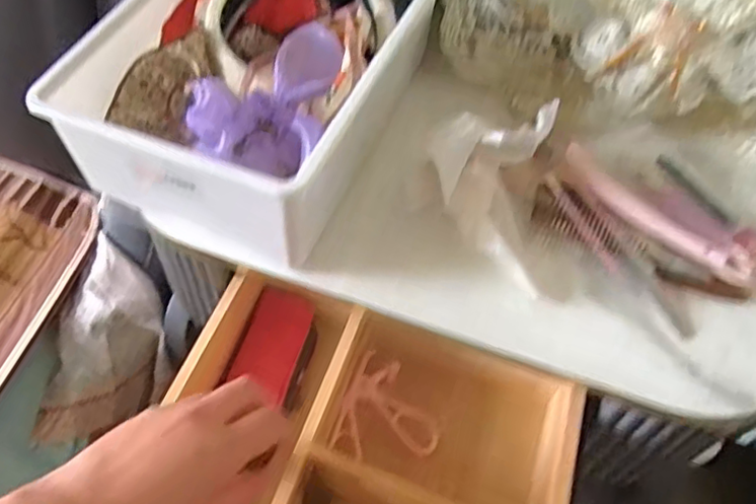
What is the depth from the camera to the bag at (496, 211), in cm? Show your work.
Edges: (555, 99), (557, 299)
Physical size across the line of sight ≈ 13.5 cm
Size in pixels = √((557 - 555)² + (299 - 99)²) = 200 px
Focal length ≈ 630 px
Depth = focal length · physical size / size in pixels = 630 · 13.5 / 200 = 42.5 cm
